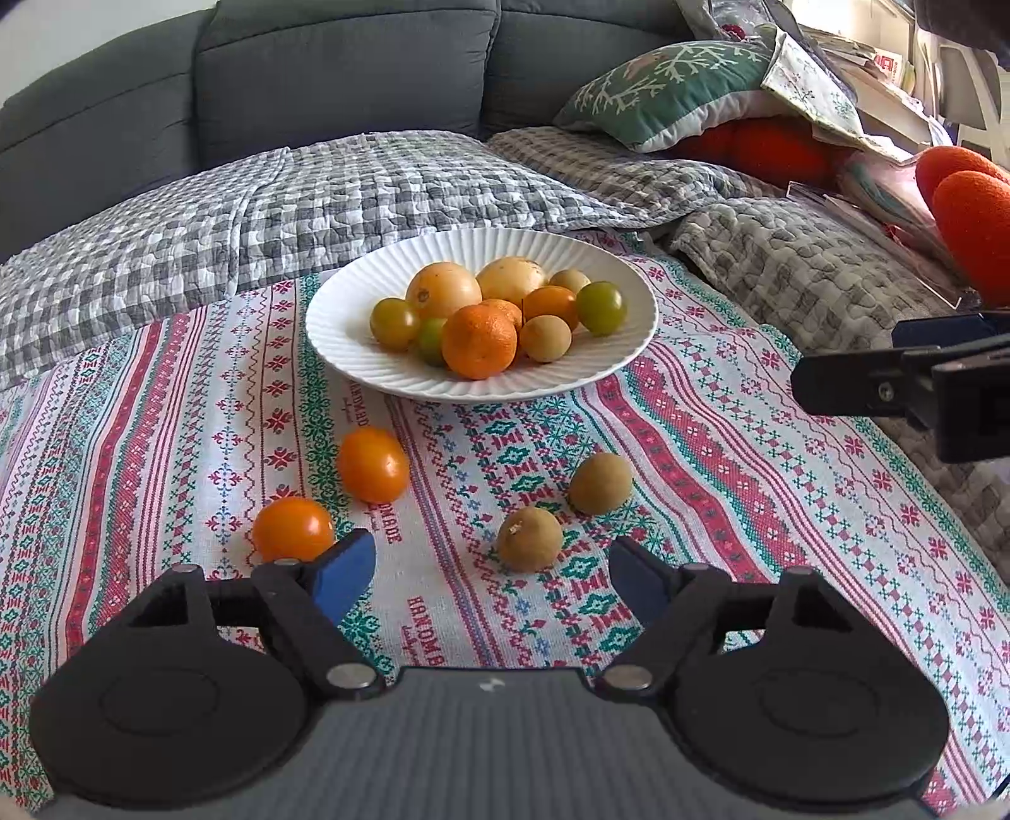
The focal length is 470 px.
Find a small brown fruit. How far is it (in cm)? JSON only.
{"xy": [531, 536], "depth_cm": 17.4}
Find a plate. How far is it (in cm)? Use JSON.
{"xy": [341, 306], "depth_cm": 28.1}
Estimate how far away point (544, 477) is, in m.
0.226
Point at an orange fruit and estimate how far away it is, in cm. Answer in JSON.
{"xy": [478, 334], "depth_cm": 22.3}
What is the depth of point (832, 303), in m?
0.282
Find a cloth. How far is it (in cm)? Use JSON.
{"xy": [142, 456], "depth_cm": 22.2}
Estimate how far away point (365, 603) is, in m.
0.176
